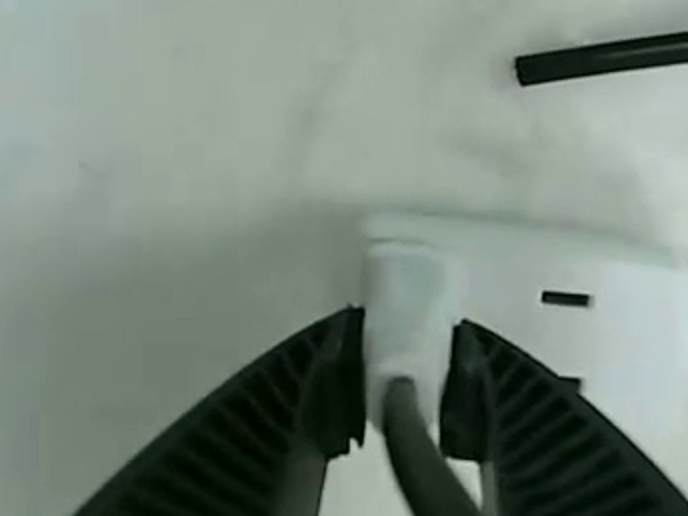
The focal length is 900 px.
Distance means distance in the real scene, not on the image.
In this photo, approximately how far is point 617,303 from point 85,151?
0.091 metres

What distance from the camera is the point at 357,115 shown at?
150 millimetres

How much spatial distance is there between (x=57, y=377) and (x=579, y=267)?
9.2 cm

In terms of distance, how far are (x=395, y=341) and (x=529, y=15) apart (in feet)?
0.189

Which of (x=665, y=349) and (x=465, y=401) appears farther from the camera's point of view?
(x=665, y=349)

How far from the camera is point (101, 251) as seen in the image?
0.160 meters

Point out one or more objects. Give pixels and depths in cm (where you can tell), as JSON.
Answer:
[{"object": "small white plug", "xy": [407, 293]}, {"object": "white outlet socket", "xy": [601, 323], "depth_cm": 14.3}]

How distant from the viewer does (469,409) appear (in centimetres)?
12.1

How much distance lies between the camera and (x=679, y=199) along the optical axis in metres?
0.146

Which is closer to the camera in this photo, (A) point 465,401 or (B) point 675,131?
(A) point 465,401

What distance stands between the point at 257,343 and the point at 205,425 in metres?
0.051

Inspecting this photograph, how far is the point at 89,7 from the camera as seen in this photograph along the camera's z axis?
5.94 inches

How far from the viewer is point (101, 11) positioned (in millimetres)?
151

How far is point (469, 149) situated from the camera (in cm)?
14.9

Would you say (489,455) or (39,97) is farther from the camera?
(39,97)

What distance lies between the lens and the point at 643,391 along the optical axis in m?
0.144

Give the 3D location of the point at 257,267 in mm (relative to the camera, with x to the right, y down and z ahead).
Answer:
(-15, 2, 157)

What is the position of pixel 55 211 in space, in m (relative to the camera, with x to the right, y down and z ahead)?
(-0.048, -0.008, 0.159)
